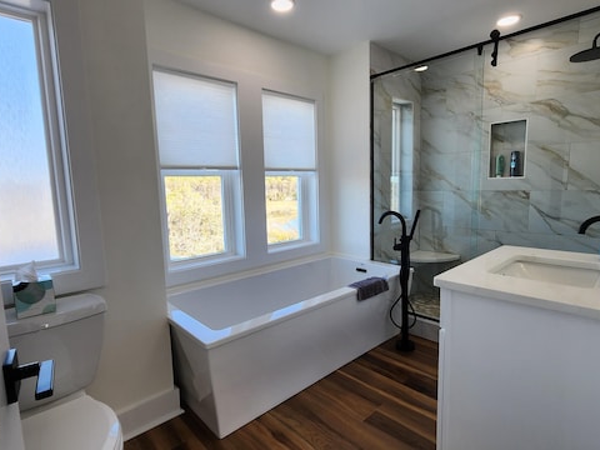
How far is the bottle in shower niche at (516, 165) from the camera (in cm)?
310.5
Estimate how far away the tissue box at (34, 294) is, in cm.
137.0
